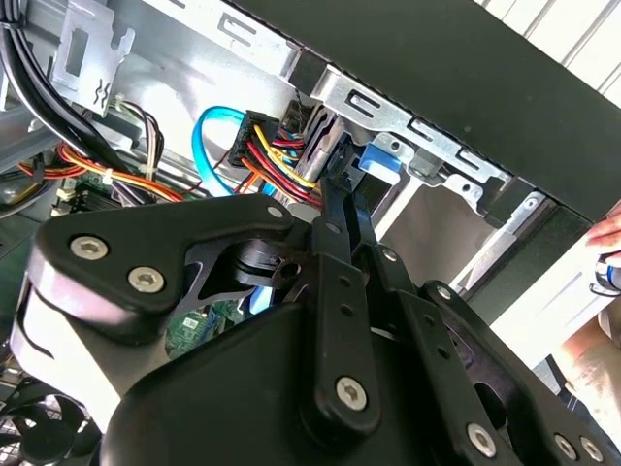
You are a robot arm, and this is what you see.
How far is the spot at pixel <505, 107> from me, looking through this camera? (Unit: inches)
5.0 in.
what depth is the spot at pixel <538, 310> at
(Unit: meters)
Roughly 0.399 m.
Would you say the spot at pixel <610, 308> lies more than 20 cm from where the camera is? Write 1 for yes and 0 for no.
1
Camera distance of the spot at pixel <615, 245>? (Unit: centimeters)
Its depth is about 32.6 cm.
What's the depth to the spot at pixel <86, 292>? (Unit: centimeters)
I'd estimate 6.4 cm.
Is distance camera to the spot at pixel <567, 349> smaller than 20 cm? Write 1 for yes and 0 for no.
0
